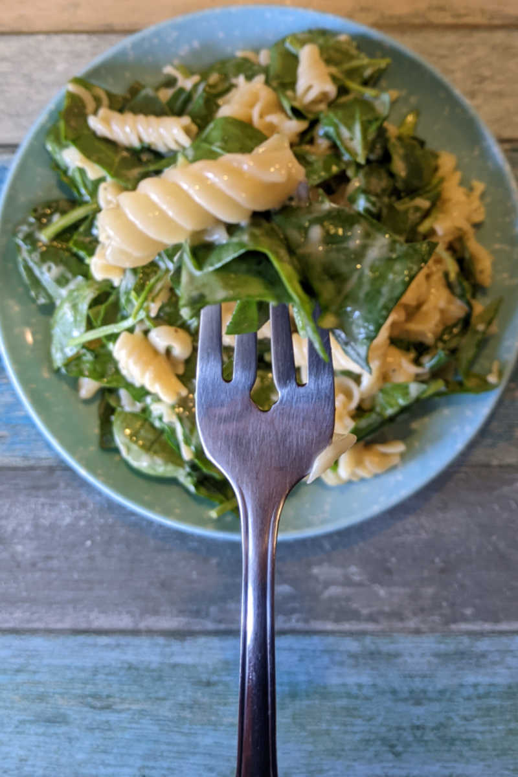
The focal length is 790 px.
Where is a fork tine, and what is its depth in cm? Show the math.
Pixel: (281, 347)
Edge pixels: (279, 304), (285, 388)
Size in the image = √((285 − 279)² + (388 − 304)²) = 84 px
True size ≈ 1.7 cm
Depth = focal length × true size ÷ size in the image = 790 × 1.7 ÷ 84 = 16.0 cm
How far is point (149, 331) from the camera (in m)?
0.207
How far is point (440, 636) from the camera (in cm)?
22.2
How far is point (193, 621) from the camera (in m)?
0.223
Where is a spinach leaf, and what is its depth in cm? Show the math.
Pixel: (351, 269)
Edge pixels: (310, 205), (384, 322)
Size in the image = √((384 − 310)² + (322 − 205)²) = 138 px
True size ≈ 2.9 cm
Depth = focal length × true size ÷ size in the image = 790 × 2.9 ÷ 138 = 16.6 cm
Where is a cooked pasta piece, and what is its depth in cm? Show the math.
Pixel: (197, 199)
Edge pixels: (100, 240), (296, 159)
Size in the image = √((296 − 100)² + (240 − 159)²) = 212 px
True size ≈ 4.4 cm
Depth = focal length × true size ÷ size in the image = 790 × 4.4 ÷ 212 = 16.4 cm
